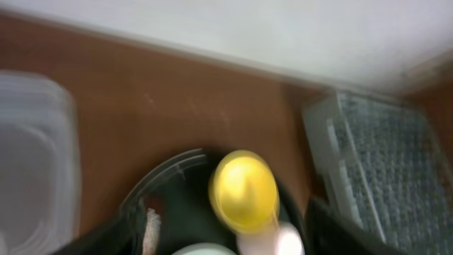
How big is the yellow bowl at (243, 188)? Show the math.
Physical size ≈ 13.0 cm
Edge pixels: (225, 157), (262, 230)
Size in the image = √((262 − 225)² + (230 − 157)²) = 82 px
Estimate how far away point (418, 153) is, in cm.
68.8
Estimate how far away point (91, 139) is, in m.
0.33
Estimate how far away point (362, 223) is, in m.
0.46
